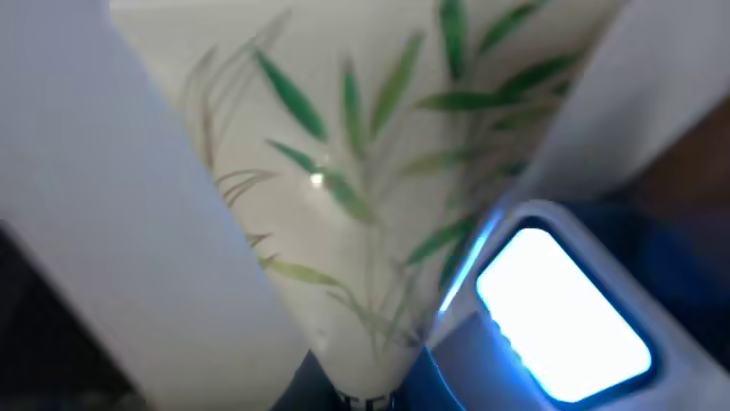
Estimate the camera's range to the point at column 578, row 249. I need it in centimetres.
Somewhere near 16.2 cm.
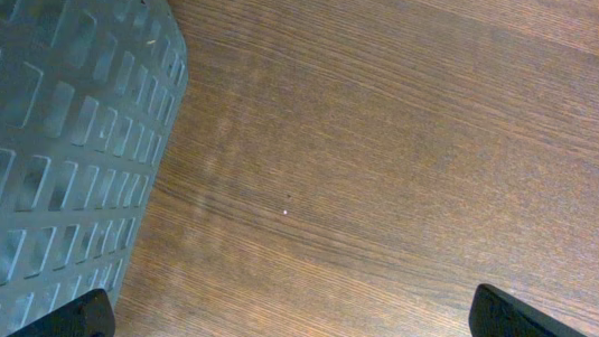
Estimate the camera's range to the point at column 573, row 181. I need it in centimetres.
Somewhere near 34.4 cm.
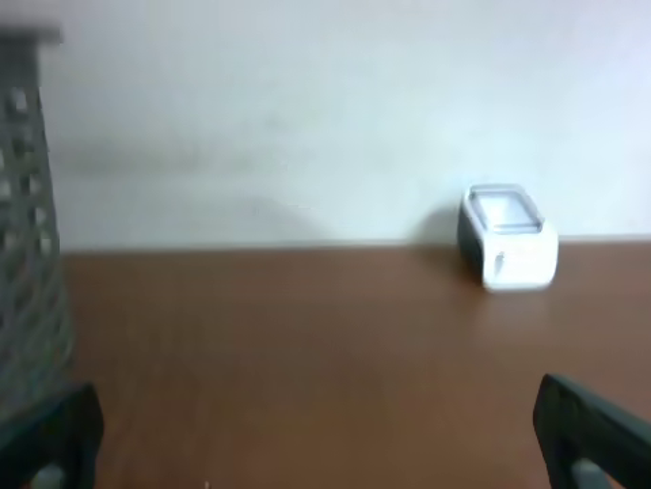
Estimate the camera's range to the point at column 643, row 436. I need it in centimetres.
Somewhere near 6.9 cm.
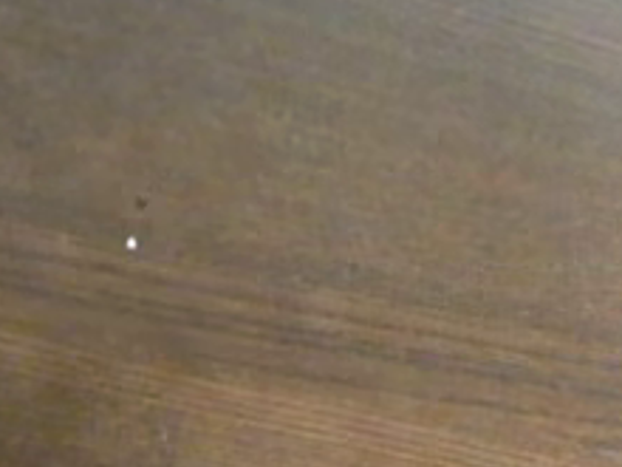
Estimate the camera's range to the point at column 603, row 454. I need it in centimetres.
Somewhere near 23.7 cm.
